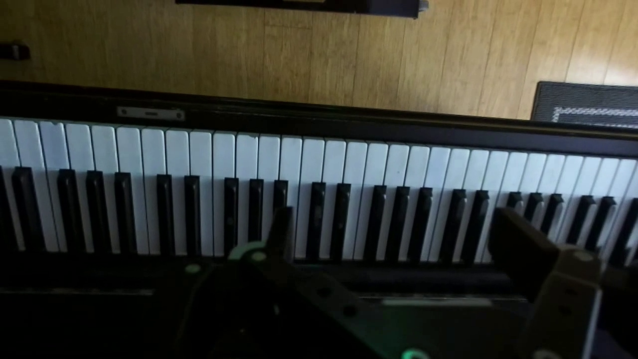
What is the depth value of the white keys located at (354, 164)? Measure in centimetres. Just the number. 39.8
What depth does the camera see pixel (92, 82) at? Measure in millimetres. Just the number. 1090
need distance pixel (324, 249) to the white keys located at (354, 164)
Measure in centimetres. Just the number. 10.8
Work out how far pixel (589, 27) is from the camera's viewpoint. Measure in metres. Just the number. 1.134
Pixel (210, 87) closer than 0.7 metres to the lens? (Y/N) N
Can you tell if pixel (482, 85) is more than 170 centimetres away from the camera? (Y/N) N
